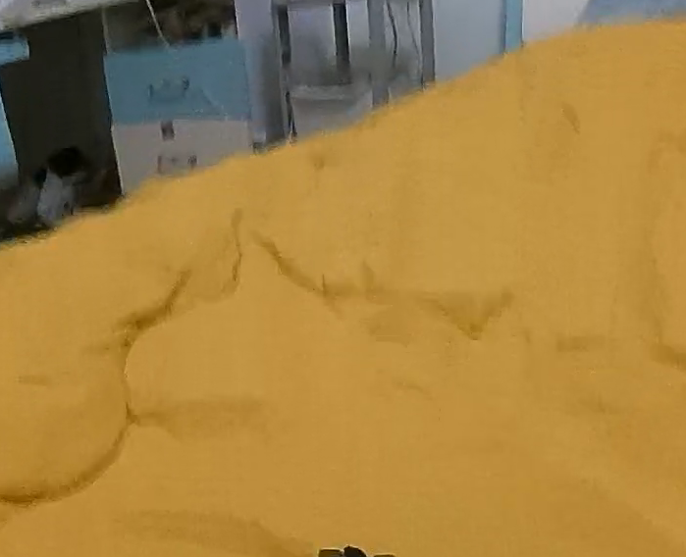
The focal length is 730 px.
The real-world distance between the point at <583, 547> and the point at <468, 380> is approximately 10 cm.
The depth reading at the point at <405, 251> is 40 cm.
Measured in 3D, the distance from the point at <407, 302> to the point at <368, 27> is 136 cm.
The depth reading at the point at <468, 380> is 31 cm.
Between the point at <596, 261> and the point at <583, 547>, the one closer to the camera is the point at <583, 547>.
